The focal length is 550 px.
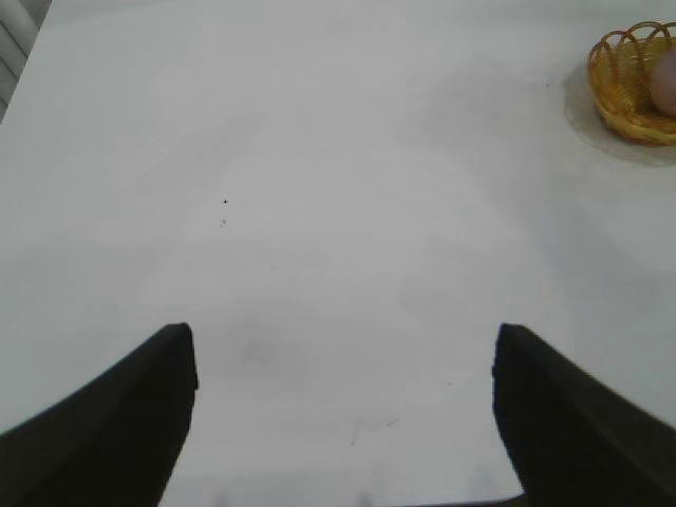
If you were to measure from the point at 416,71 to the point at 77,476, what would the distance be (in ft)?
1.662

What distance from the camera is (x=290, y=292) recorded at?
0.392 meters

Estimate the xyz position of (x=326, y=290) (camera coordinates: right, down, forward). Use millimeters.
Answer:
(-13, 37, 391)

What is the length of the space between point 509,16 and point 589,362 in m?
0.384

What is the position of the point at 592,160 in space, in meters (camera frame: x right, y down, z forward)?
(0.203, -0.065, 0.451)

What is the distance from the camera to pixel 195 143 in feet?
1.582

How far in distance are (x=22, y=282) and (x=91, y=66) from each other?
0.247 meters

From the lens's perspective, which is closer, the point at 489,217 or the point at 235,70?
the point at 489,217

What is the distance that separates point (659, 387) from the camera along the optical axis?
33.8 cm

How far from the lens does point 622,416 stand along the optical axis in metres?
0.084

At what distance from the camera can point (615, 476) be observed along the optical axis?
0.073 m

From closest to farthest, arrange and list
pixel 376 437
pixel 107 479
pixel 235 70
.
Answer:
pixel 107 479 < pixel 376 437 < pixel 235 70

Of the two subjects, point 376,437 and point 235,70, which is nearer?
point 376,437

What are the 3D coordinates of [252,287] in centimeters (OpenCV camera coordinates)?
(-6.6, 3.5, 39.6)

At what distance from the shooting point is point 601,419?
0.272 ft

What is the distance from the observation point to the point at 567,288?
15.04 inches

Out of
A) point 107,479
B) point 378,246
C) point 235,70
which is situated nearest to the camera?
point 107,479

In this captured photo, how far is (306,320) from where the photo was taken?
379 millimetres

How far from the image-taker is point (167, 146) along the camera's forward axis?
1.579ft

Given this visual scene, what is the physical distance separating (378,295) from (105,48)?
15.56 inches

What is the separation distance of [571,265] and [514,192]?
7.5 cm

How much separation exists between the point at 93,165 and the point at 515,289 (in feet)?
1.178
